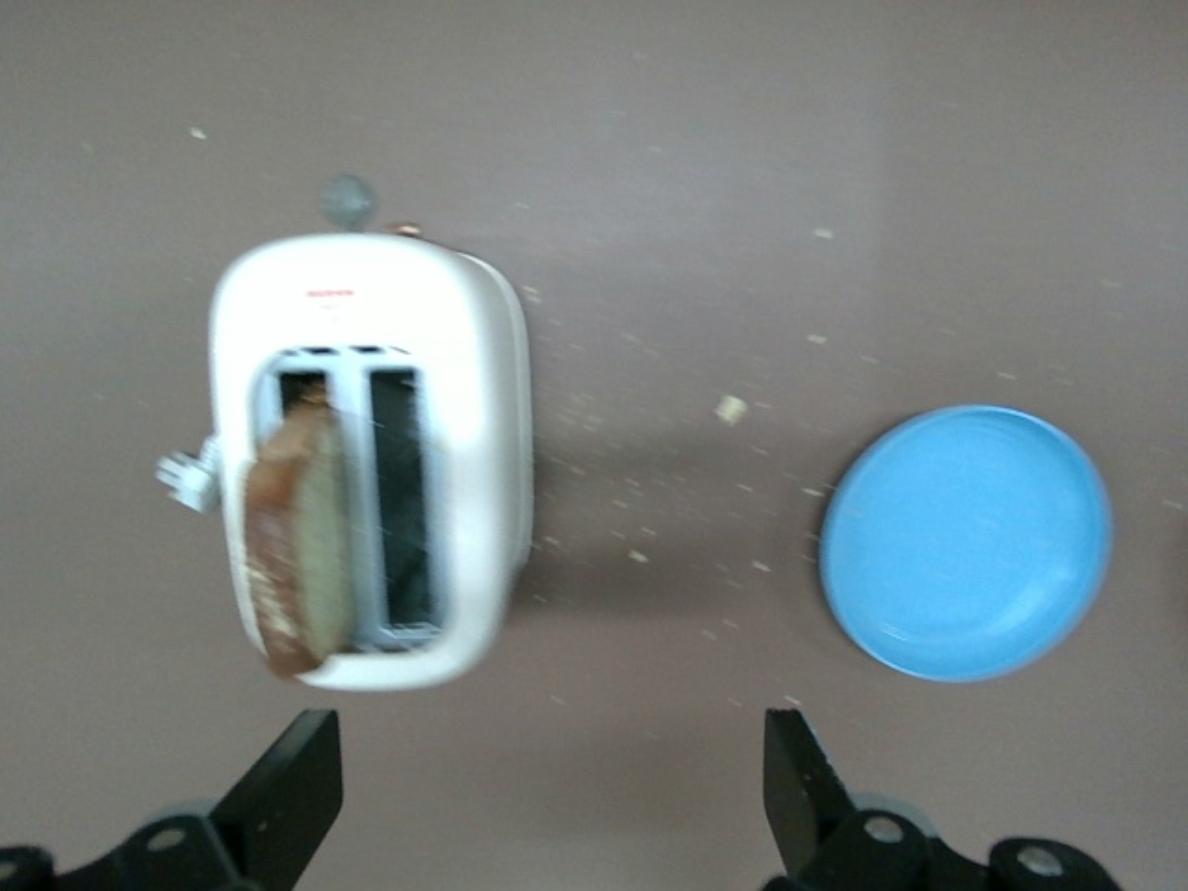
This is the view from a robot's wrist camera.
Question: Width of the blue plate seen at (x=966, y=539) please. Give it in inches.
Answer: 8.2

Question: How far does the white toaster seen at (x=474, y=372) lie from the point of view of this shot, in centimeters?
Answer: 33.7

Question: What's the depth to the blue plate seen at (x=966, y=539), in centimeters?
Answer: 51.8

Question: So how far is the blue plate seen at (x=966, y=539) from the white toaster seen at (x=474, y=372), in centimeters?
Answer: 38.4

